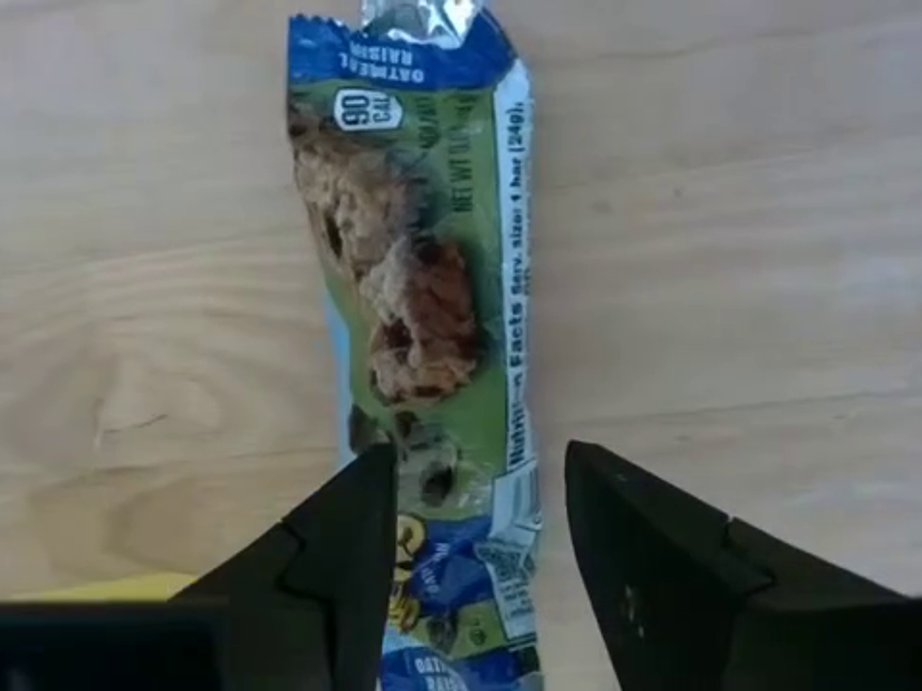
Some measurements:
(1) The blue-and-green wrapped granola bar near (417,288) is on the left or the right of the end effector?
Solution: Left.
